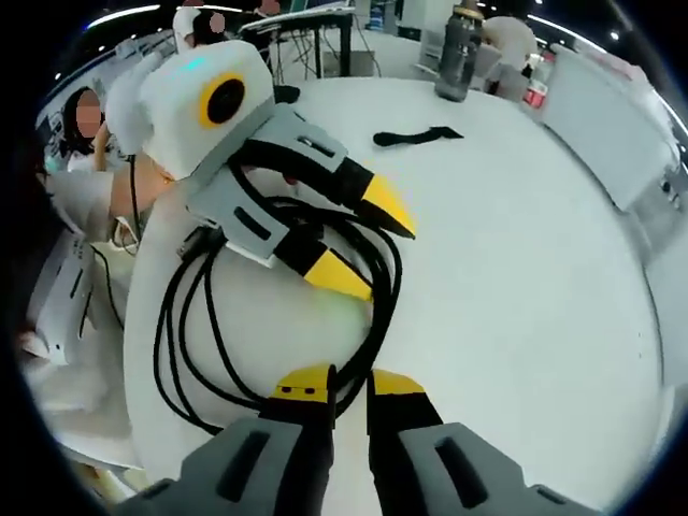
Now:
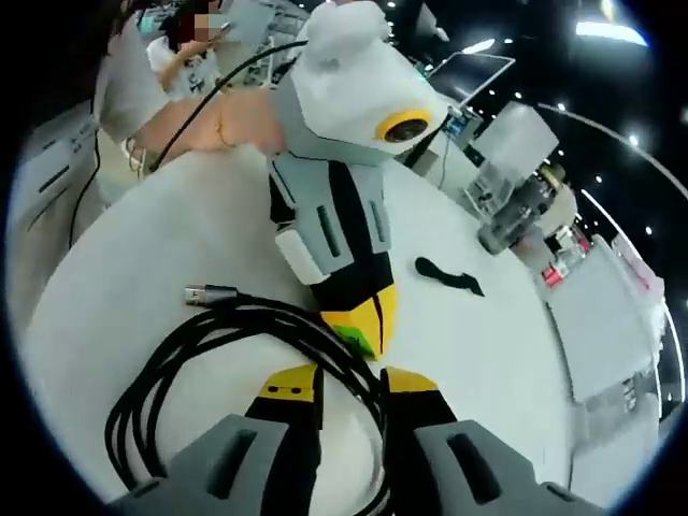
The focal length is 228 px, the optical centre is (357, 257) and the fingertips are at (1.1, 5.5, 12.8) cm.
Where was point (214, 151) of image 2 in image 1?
[170, 188]
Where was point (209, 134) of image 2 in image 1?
[159, 182]
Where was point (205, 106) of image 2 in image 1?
[136, 168]
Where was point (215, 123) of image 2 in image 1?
[156, 173]
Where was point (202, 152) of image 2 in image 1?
[164, 193]
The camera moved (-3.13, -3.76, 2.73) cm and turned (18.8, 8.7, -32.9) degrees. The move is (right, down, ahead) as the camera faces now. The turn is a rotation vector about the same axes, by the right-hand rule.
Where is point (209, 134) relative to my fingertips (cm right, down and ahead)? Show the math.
Match in image 1: (159, 182)
Lens distortion: too large to triangulate
Estimated depth: about 16.9 cm
Right of the camera: about -15.0 cm
Down from the camera: about -12.5 cm
From the fingertips = (right, down, depth) - fingertips = (-15.0, -12.5, 16.9) - (1.1, 5.5, 12.8) = (-16.1, -18.0, 4.1) cm
Would the fingertips close on that exact spot? no
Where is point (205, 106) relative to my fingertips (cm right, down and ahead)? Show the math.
Match in image 1: (136, 168)
Lens distortion: too large to triangulate
Estimated depth: about 14.7 cm
Right of the camera: about -14.7 cm
Down from the camera: about -14.7 cm
From the fingertips = (right, down, depth) - fingertips = (-14.7, -14.7, 14.7) - (1.1, 5.5, 12.8) = (-15.8, -20.2, 1.9) cm
Would the fingertips close on that exact spot? no
